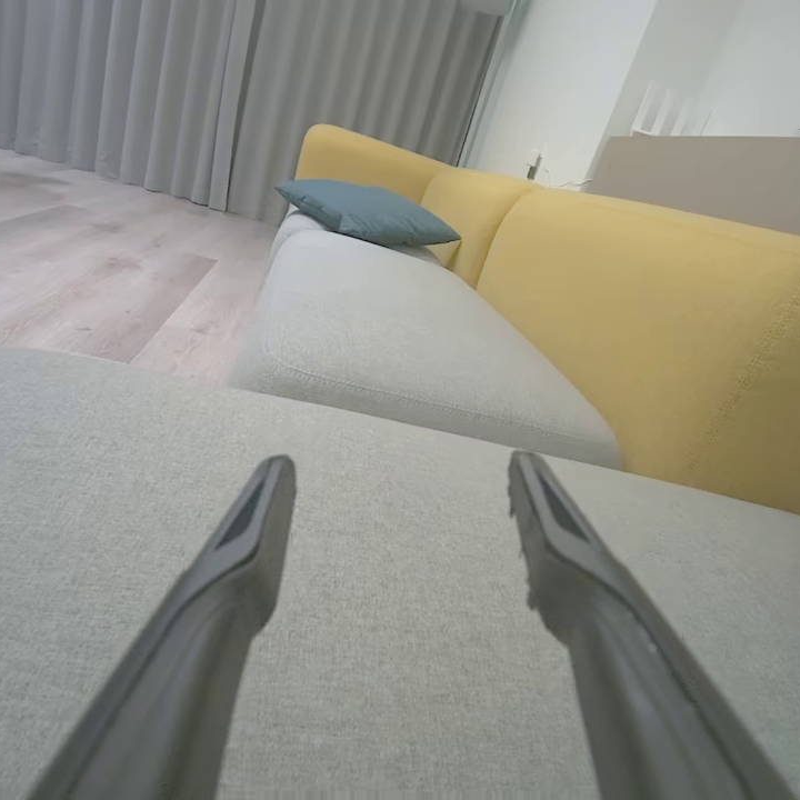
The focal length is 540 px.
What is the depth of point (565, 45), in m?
2.26
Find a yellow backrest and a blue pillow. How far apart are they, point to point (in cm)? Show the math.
Yellow backrest: at (736, 337), depth: about 70.9 cm
Blue pillow: at (360, 212), depth: about 168.5 cm
Gap in the image plane: about 78.1 cm
Depth gap = 168.5 - 70.9 = 97.6 cm
Straight-line distance = sqrt(gap in the image plane^2 + depth gap^2) = sqrt(78.1^2 + 97.6^2) = 125.0 cm
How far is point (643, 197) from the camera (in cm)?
153.1
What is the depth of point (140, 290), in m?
1.73
